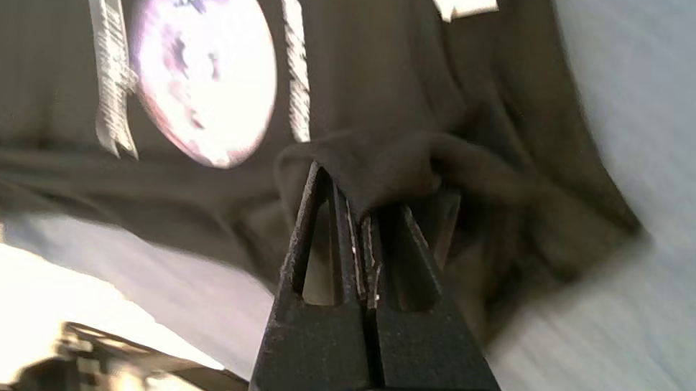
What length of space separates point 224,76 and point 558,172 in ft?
0.623

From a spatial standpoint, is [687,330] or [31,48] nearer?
[687,330]

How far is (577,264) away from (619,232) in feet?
0.060

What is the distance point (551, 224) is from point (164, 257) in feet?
1.007

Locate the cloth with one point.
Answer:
(386,158)

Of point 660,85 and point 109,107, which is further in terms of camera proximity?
point 109,107

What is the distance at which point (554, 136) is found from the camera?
178 millimetres

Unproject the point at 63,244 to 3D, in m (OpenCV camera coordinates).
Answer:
(-0.315, 0.054, 0.487)

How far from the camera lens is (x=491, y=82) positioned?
0.184 meters

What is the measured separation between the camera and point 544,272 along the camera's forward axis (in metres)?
0.189

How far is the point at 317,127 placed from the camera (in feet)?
0.764

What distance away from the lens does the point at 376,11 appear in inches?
7.97

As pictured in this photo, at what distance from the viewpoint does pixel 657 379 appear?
0.587ft

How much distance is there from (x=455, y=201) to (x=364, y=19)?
0.094 m

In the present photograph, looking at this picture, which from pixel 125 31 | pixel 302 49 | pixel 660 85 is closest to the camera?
pixel 660 85

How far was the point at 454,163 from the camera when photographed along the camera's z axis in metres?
0.171

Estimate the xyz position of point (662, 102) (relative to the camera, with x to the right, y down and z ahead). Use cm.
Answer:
(10.6, -3.2, 16.5)

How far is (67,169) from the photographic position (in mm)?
413
